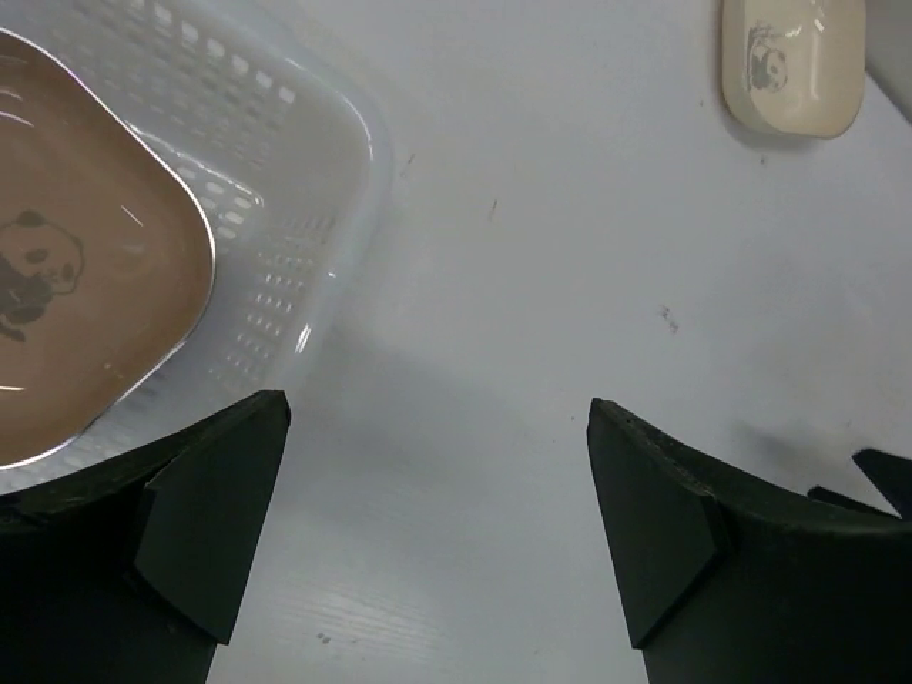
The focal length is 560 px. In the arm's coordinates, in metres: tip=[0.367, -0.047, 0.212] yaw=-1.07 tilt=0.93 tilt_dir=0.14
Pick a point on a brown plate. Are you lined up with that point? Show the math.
Brown plate: at (86, 285)
Spot straight below the gripper: (302, 362)
Error right in the picture ≈ -0.098 m
Error up in the picture ≈ 0.037 m
Picture right, in the arm's axes = (cos(yaw), sin(yaw)) = (cos(-1.07), sin(-1.07)) = (0.480, -0.877)
Picture up, in the arm's axes = (-sin(yaw), cos(yaw)) = (0.877, 0.480)
Move = error right × picture right + error up × picture up = -0.098 × (0.480, -0.877) + 0.037 × (0.877, 0.480) = (-0.015, 0.104) m
Target = tip + move = (0.367, -0.047) + (-0.015, 0.104) = (0.352, 0.057) m
Length of the move = √((-0.015)² + 0.104²) = 0.105 m
Lined up (within 0.02 m)? 0.105 ≥ 0.02, so no
